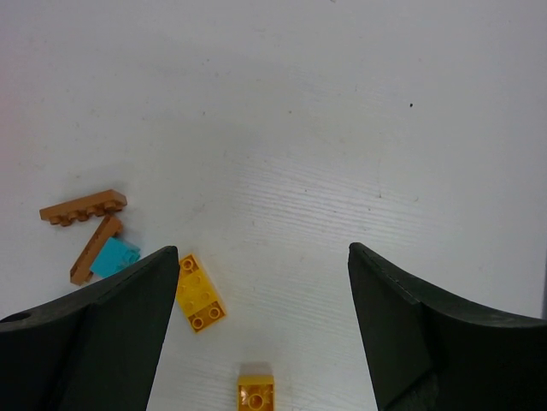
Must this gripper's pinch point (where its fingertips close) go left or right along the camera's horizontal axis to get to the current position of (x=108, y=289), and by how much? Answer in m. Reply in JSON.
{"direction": "left", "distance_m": 0.042}

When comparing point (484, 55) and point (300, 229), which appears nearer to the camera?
point (300, 229)

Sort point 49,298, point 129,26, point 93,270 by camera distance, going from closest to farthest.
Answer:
1. point 93,270
2. point 49,298
3. point 129,26

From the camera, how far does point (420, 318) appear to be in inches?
2.98

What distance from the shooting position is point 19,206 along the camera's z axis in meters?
0.315

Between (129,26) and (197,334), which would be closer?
(197,334)

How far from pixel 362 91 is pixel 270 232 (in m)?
0.176

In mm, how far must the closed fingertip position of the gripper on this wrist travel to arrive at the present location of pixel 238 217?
177

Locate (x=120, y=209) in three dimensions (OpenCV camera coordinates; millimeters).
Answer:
(-145, 1, 315)

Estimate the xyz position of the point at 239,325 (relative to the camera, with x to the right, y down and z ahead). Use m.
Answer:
(-0.032, 0.107, 0.308)

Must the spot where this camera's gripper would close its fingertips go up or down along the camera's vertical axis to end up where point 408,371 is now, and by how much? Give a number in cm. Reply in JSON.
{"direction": "down", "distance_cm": 2.1}

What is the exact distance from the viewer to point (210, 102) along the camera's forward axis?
1.117ft

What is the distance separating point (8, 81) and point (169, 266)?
333 millimetres

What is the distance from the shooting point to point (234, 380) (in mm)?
300

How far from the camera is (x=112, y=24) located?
34.9 cm

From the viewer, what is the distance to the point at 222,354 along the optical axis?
0.303 m

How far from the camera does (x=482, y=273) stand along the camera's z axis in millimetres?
326

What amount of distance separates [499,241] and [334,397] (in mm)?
220

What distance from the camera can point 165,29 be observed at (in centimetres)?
35.1

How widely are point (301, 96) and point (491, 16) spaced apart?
0.780 ft

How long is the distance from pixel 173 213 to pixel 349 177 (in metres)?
0.175

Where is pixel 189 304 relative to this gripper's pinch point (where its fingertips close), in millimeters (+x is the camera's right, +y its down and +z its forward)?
(-69, 64, 141)

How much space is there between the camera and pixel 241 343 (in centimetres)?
30.6

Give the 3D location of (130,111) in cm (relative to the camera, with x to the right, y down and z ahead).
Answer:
(-14.4, -9.6, 33.5)

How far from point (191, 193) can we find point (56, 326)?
26.2 cm

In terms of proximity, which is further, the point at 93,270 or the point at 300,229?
the point at 300,229

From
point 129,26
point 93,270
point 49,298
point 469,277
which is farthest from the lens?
point 129,26
